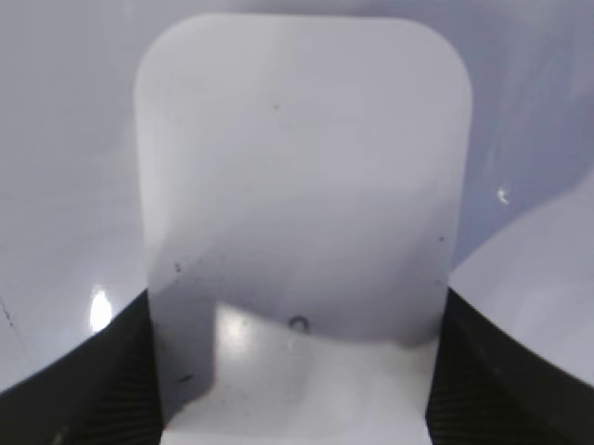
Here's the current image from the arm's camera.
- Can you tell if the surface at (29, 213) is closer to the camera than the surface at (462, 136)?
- nope
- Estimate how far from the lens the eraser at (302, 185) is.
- The eraser at (302, 185) lies at roughly 87 mm from the camera.
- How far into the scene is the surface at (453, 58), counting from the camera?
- Looking through the camera, the surface at (453, 58) is about 83 mm away.
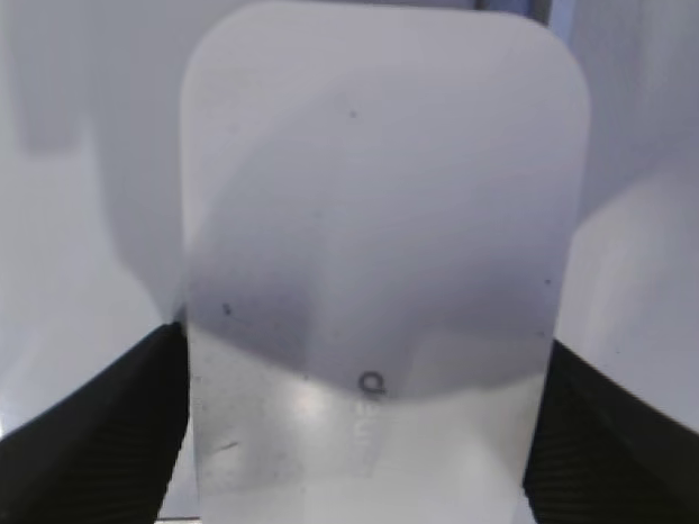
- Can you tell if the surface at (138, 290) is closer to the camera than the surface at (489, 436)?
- nope
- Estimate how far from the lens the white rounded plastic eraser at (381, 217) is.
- The white rounded plastic eraser at (381, 217) lies at roughly 88 mm from the camera.
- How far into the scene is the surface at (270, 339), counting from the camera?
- Looking through the camera, the surface at (270, 339) is about 93 mm away.
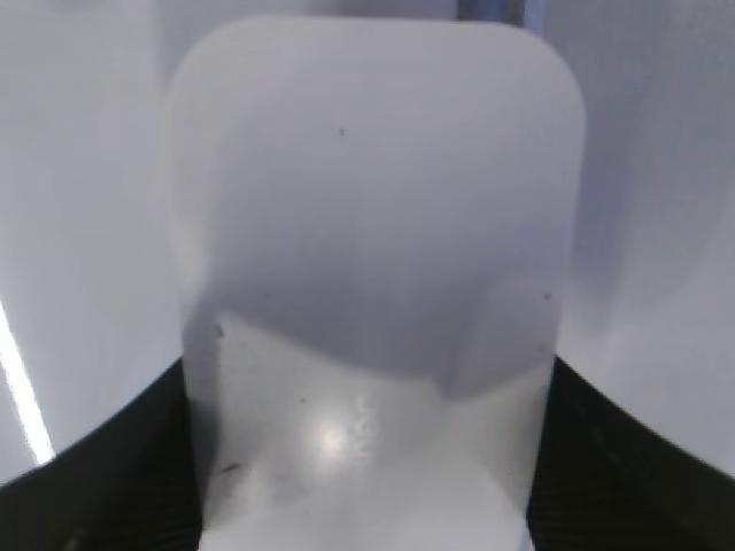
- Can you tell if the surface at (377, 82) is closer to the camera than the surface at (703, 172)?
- yep
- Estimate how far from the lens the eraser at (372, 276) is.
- The eraser at (372, 276) lies at roughly 90 mm from the camera.
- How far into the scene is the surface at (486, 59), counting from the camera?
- Looking through the camera, the surface at (486, 59) is about 83 mm away.
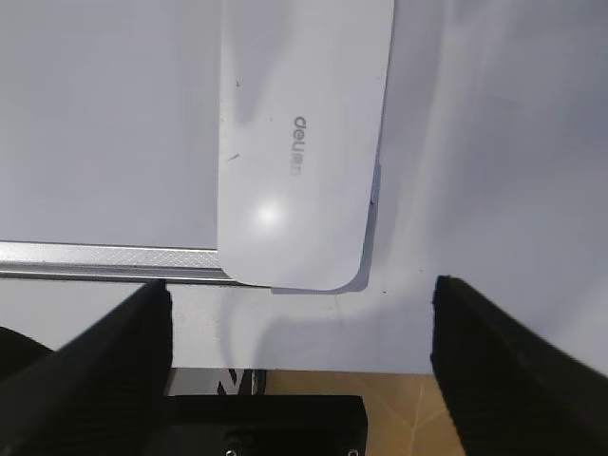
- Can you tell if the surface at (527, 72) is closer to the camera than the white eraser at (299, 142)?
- nope
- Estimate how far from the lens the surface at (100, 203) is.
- The surface at (100, 203) lies at roughly 222 mm from the camera.
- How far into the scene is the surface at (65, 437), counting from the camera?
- Looking through the camera, the surface at (65, 437) is about 67 mm away.
